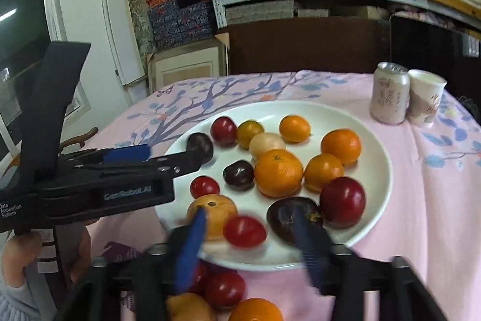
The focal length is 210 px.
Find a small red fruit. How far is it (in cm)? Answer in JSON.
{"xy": [245, 231], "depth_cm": 14.9}
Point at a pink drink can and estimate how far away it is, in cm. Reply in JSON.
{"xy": [389, 93], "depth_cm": 25.4}
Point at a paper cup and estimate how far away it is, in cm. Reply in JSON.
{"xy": [424, 97], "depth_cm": 23.1}
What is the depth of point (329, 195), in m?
0.154
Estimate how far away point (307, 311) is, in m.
0.119
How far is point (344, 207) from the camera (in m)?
0.144
